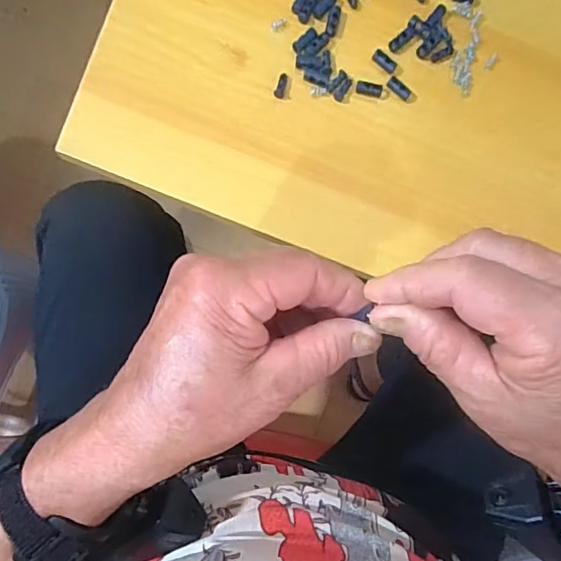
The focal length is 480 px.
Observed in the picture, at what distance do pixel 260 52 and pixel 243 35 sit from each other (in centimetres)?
1.6

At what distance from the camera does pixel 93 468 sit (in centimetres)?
18.2

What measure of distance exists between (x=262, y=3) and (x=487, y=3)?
0.162 meters

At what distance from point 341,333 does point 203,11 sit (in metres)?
0.277

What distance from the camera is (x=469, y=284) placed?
16.5 centimetres

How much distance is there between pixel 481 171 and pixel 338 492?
25.2cm

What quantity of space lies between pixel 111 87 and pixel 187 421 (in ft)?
0.873

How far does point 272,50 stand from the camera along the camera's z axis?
37.3 cm

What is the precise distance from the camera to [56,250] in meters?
0.368

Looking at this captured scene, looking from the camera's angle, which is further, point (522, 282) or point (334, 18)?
point (334, 18)

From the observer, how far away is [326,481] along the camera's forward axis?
0.985 ft

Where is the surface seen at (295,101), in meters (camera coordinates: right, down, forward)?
(0.010, -0.121, 0.369)

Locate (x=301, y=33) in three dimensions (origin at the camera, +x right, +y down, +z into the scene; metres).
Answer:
(0.014, -0.165, 0.374)

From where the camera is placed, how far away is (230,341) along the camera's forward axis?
0.174 m

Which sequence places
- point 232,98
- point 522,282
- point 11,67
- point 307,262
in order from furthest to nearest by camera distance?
1. point 11,67
2. point 232,98
3. point 307,262
4. point 522,282

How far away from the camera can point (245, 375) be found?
0.176 meters

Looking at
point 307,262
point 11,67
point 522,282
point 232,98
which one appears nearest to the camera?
point 522,282

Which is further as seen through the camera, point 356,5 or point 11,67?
point 11,67

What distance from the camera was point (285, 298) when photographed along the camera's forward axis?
0.187 metres

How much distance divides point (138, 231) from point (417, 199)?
0.713 feet

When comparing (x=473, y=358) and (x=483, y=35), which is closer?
(x=473, y=358)

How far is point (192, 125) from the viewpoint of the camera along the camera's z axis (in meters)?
0.362

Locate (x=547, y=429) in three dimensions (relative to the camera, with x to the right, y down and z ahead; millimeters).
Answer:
(93, 52, 162)
